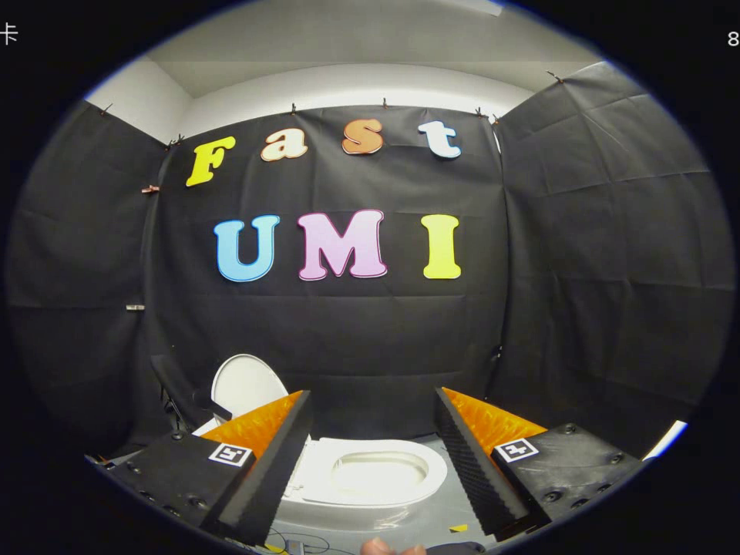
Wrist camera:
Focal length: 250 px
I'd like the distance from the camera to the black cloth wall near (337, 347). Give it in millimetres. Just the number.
1003
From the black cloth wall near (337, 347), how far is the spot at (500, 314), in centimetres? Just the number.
74.7
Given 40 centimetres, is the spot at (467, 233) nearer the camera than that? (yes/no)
No.
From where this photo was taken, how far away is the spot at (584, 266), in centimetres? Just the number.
66.8
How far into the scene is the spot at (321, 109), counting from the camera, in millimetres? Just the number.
1069
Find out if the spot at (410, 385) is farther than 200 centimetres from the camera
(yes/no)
No.
